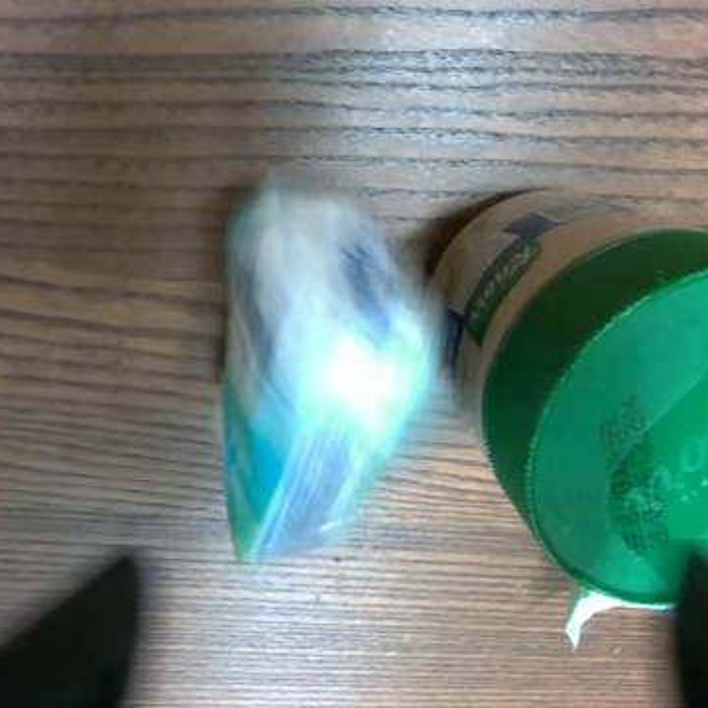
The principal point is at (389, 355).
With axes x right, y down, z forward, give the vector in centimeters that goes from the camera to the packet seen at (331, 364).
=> (-1.2, 0.2, 13.7)
